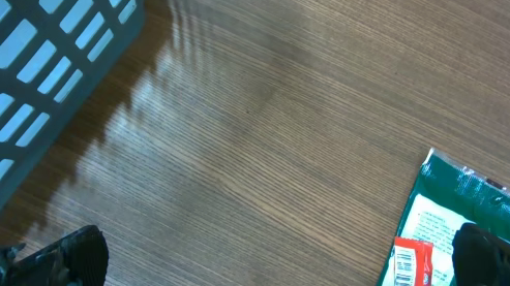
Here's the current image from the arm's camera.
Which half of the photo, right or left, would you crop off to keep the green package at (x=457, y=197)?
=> left
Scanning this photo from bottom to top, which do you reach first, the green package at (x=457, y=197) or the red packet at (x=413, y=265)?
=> the red packet
